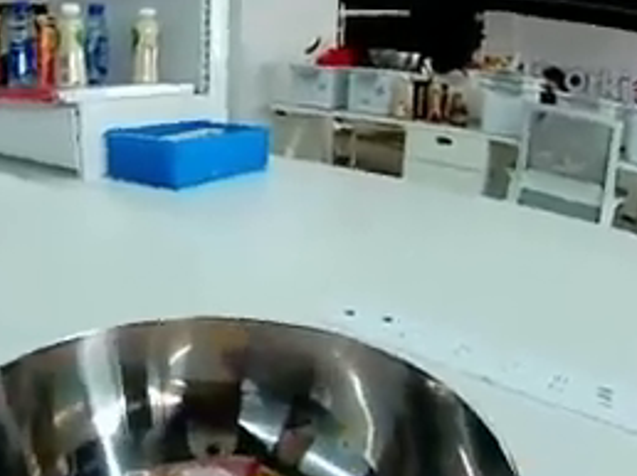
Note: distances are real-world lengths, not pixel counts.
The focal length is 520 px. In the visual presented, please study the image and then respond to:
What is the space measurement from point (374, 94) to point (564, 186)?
3.395ft

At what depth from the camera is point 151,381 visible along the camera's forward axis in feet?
0.676

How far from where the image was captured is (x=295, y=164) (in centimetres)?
110.7

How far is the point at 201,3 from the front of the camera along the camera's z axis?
1.040 metres

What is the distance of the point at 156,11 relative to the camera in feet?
3.539

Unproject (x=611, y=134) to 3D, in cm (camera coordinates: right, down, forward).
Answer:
(118.8, -40.8, 182.2)

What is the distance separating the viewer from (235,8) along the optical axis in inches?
103.37

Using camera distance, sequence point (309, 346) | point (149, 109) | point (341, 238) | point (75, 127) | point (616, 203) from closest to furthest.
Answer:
point (309, 346) → point (341, 238) → point (75, 127) → point (149, 109) → point (616, 203)

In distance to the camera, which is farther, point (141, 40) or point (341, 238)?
point (141, 40)

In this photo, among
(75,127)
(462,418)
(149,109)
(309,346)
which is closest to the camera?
(462,418)

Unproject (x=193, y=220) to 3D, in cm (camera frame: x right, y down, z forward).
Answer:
(-16.5, -2.3, 67.9)

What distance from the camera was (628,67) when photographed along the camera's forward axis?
6.671 metres

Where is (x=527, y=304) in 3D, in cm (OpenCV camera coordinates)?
(21.5, 6.6, 50.0)

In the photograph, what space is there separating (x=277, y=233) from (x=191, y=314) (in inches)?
9.70

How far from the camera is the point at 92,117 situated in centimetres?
86.5

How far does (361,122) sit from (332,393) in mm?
2477

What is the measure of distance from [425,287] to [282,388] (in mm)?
337

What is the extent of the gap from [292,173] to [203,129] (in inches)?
7.85

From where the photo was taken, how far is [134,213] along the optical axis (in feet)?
2.296

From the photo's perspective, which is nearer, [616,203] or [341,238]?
[341,238]

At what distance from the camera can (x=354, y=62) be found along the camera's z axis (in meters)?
2.729

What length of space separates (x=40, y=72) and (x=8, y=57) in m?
0.090

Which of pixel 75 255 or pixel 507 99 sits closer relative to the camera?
pixel 75 255
